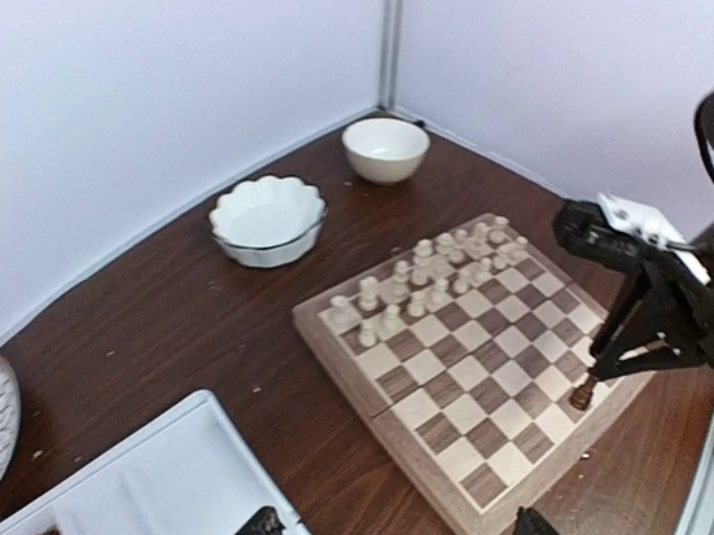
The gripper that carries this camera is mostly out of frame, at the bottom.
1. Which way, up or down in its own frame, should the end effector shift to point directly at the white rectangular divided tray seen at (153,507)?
Down.
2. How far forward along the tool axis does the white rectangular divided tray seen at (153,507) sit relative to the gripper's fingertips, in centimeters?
Approximately 14.7 cm.
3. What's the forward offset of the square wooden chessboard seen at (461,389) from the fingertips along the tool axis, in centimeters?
Approximately 26.0 cm.
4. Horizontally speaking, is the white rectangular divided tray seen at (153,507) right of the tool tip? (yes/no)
No.
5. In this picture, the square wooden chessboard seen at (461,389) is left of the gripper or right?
Right.
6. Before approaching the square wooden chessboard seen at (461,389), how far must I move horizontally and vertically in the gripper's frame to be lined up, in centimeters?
Right 5.8 cm / down 14.2 cm.
